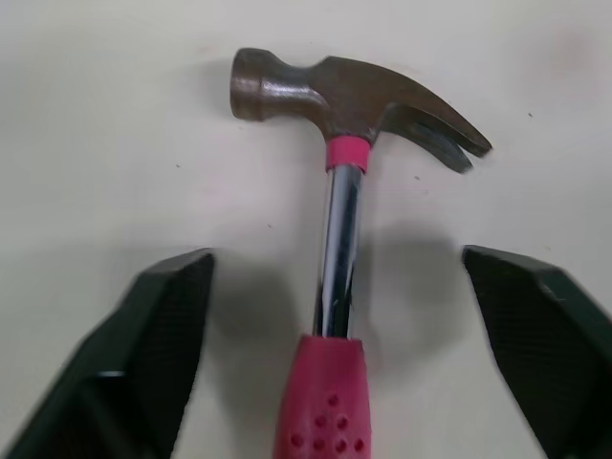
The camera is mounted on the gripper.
1. Give the depth of the hammer at (x=354, y=99) relative to the camera. I need it in mm. No need to be exact. Spell it out.
one hundred one millimetres
2. What's the end-to-end length of the chrome bar at (x=340, y=234)? I need it in mm. No need to be exact. Spell it out.
forty-four millimetres
3. How far does the pink dotted handle at (x=323, y=416) lie from the point of view of this shot? I need it in mm. No need to be exact. Spell it out.
eighty-one millimetres
4. How far does the camera sit from the chrome bar at (x=340, y=234)? I need it in mm. No need to be exact. Spell it out.
ninety-five millimetres
